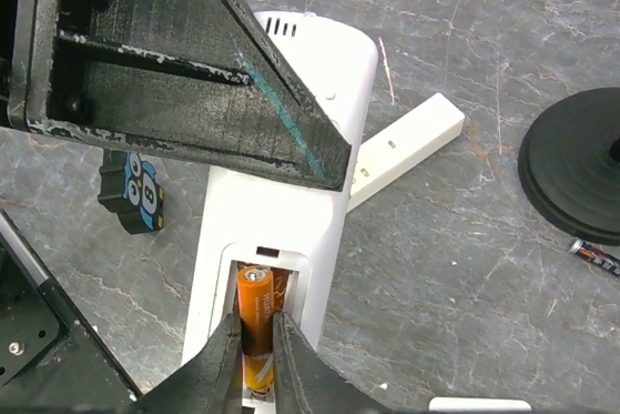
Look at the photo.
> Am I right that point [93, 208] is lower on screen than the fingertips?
no
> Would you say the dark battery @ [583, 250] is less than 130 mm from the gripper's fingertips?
no
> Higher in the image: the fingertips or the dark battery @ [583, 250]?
the dark battery @ [583, 250]
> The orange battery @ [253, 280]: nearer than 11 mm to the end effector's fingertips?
no
